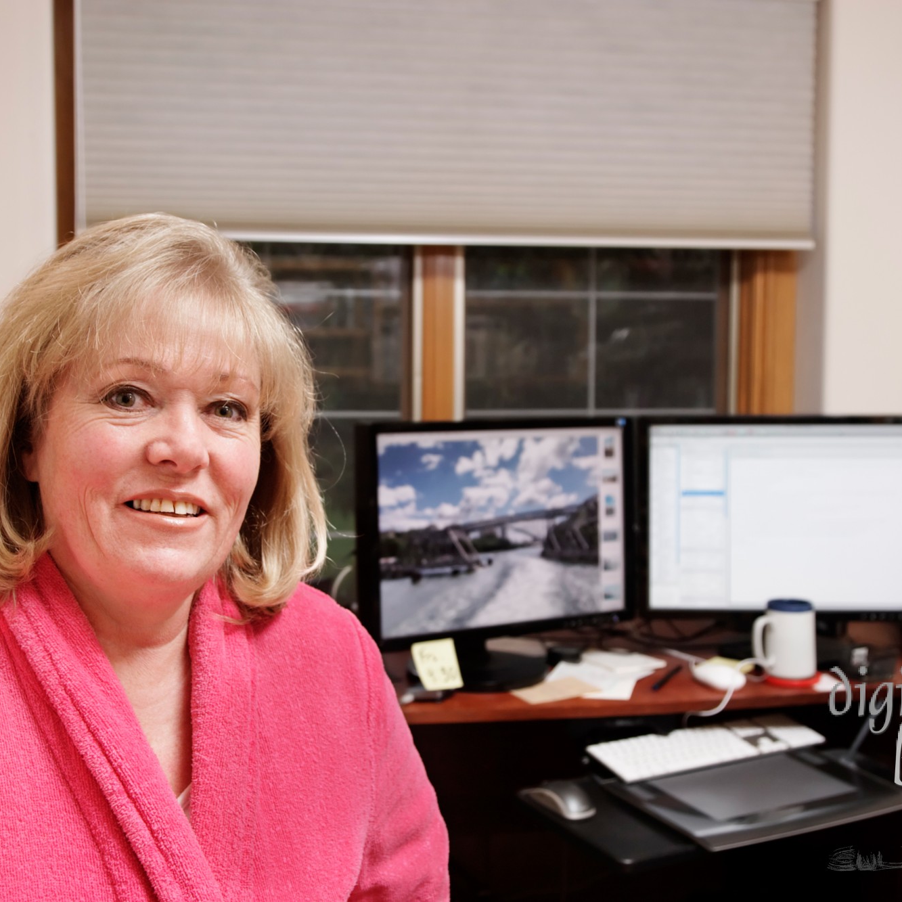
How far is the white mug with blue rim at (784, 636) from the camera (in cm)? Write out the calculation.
Edges: (784, 599), (784, 681)
Real span ≈ 15.2 cm
Span in the image = 681 - 599 = 82 px
Focal length ≈ 990 px
Distance from the camera = focal length * real span / span in the image = 990 * 15.2 / 82 = 183.5 cm
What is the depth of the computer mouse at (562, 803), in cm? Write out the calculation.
Edges: (528, 788), (587, 818)
Real span ≈ 10.3 cm
Span in the image = sqrt((587 - 528)^2 + (818 - 788)^2) = 66 px
Distance from the camera = focal length * real span / span in the image = 990 * 10.3 / 66 = 154.5 cm
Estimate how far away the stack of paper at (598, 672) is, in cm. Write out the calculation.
Edges: (547, 679), (665, 662)
Real span ≈ 22.8 cm
Span in the image = sqrt((665 - 547)^2 + (679 - 662)^2) = 119 px
Distance from the camera = focal length * real span / span in the image = 990 * 22.8 / 119 = 189.7 cm
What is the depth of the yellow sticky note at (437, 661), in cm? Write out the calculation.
Edges: (430, 640), (442, 690)
Real span ≈ 9.0 cm
Span in the image = sqrt((442 - 430)^2 + (690 - 640)^2) = 51 px
Distance from the camera = focal length * real span / span in the image = 990 * 9.0 / 51 = 174.7 cm
